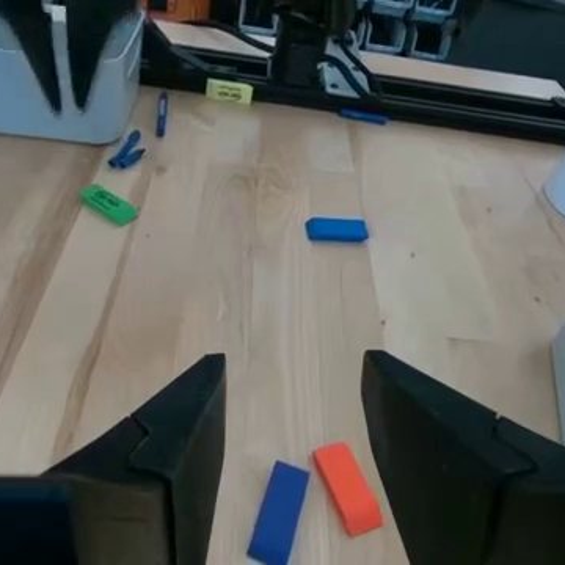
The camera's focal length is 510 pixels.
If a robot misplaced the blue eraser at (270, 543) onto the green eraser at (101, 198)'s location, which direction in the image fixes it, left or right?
right
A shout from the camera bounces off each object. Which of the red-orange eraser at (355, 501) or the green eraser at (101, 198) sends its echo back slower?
the green eraser
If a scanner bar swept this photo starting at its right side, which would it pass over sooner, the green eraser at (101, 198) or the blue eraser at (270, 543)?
the blue eraser
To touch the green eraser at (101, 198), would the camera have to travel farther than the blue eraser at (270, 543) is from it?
yes
